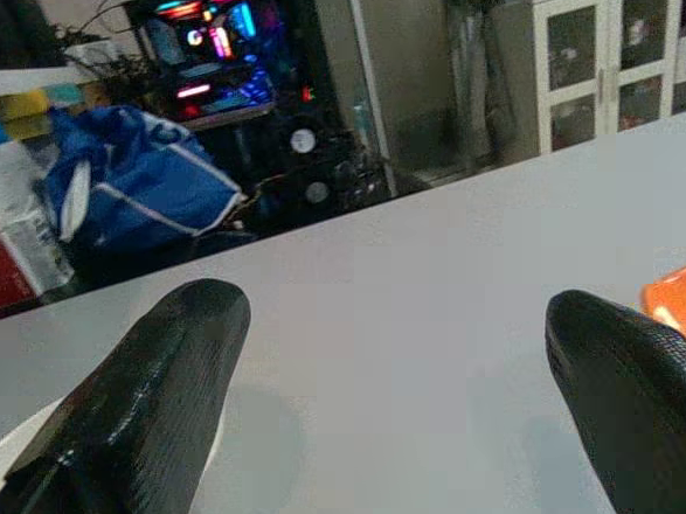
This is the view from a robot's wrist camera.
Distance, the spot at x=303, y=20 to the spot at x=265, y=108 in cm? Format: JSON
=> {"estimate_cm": 24.7}
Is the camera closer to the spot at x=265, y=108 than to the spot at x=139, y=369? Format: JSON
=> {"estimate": false}
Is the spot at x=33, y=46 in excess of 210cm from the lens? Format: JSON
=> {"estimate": false}
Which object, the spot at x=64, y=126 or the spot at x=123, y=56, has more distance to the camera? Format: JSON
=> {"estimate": "spot at x=123, y=56"}
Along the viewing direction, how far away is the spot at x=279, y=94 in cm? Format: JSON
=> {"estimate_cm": 112.8}
